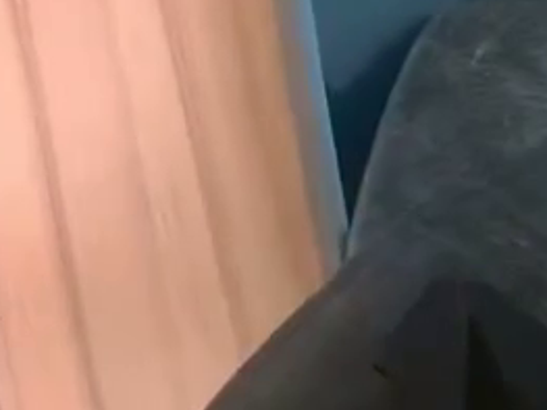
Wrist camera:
Where along the depth axis is the spot at pixel [475, 17], counting from the camera?
I'd say 16.5 centimeters.
What is the Euclidean distance between the spot at pixel [194, 361] and the spot at pixel [377, 15]?
About 11.4 centimeters.
Work out how far the spot at pixel [194, 361] is from the camera's viewpoint.
The spot at pixel [194, 361] sits about 19.9 centimeters away.
The spot at pixel [100, 302] is how far from the camera?
It's roughly 19.4 centimeters from the lens.
how far away is the spot at pixel [271, 130] from the camera in this shot
About 20.1 centimeters.
